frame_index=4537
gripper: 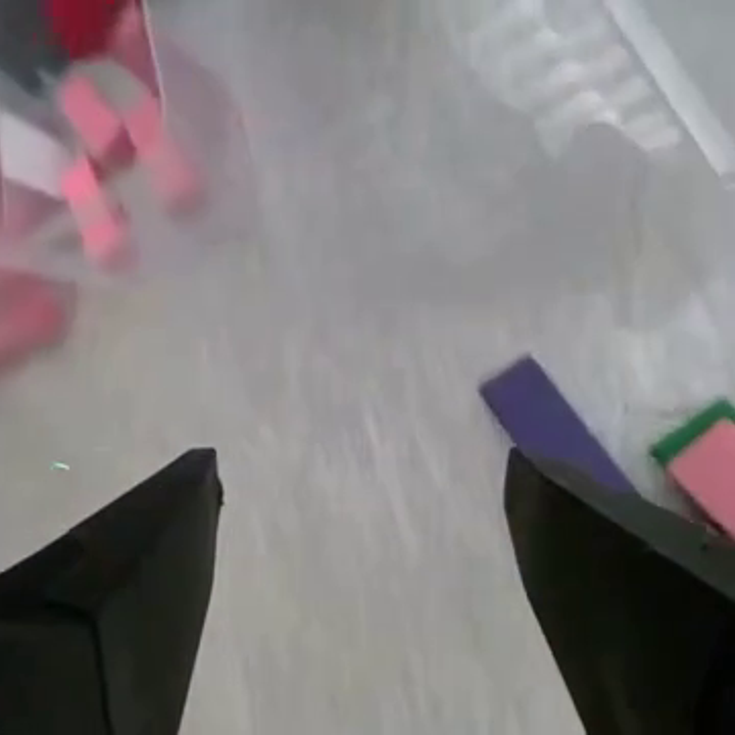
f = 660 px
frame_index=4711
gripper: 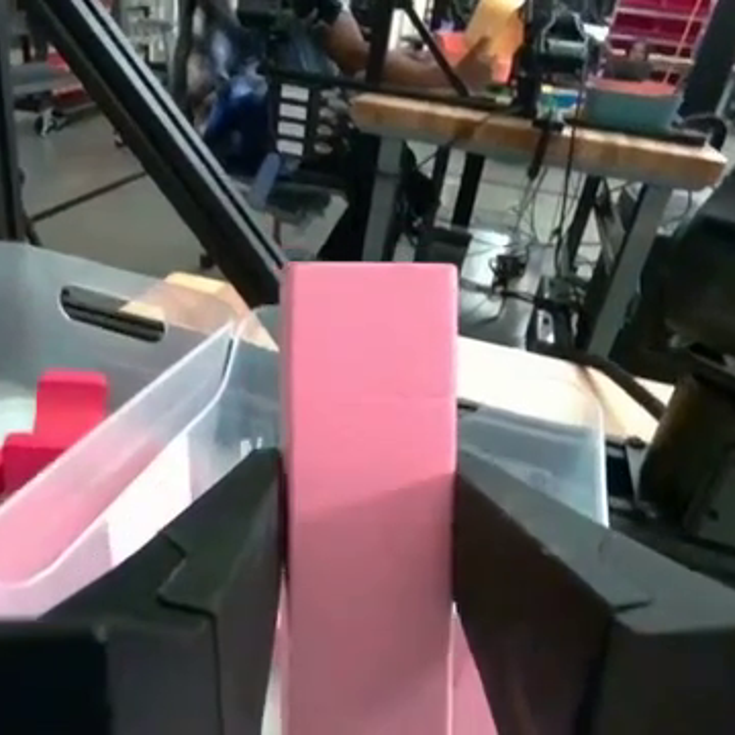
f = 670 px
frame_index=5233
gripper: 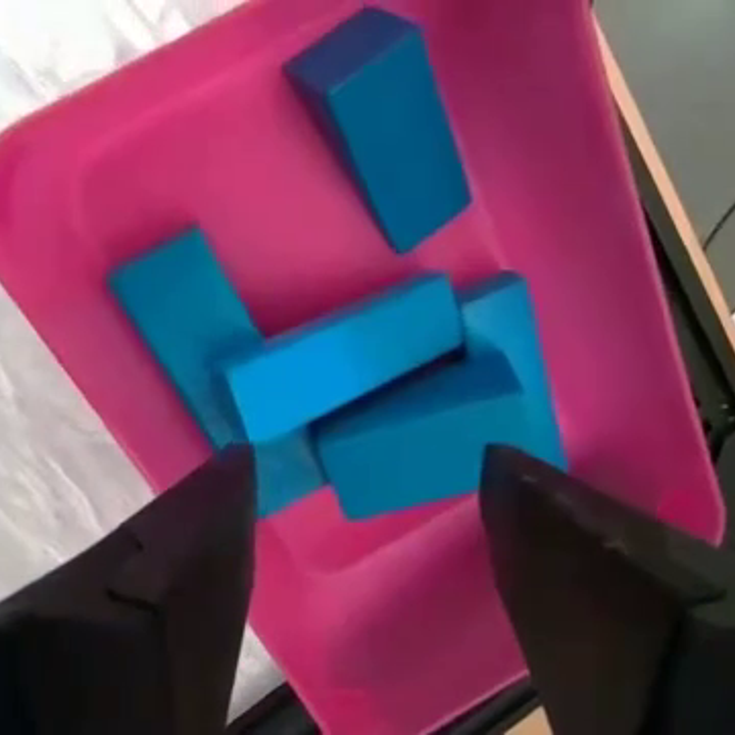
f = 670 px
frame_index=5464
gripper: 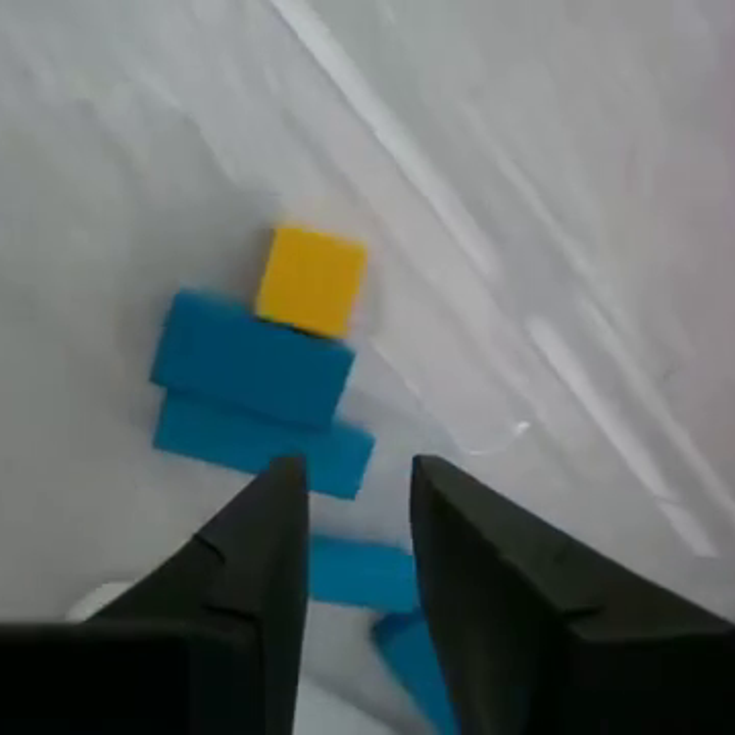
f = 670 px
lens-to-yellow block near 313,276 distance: 0.210 metres
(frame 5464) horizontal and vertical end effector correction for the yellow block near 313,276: Left by 0.006 metres and up by 0.010 metres
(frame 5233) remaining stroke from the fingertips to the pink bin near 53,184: 0.089 metres
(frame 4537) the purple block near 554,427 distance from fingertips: 0.160 metres
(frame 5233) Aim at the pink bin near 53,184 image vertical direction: Up
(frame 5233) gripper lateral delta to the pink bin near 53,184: Left by 0.077 metres
